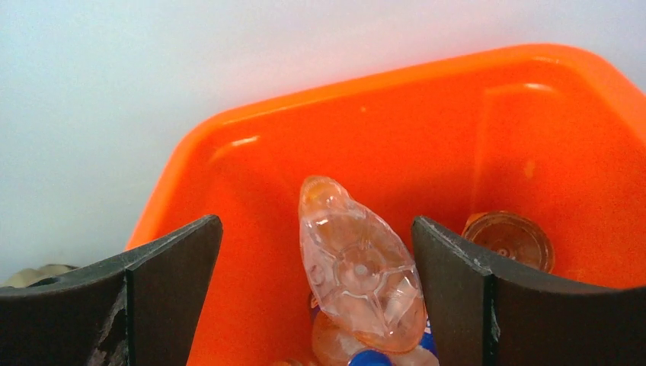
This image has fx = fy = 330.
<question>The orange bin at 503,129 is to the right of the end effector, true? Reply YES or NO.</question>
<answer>YES.</answer>
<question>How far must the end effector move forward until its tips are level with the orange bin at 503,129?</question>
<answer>114 mm.</answer>
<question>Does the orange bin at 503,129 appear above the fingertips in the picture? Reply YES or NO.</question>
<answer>YES.</answer>
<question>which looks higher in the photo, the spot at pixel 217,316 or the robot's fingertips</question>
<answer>The robot's fingertips.</answer>
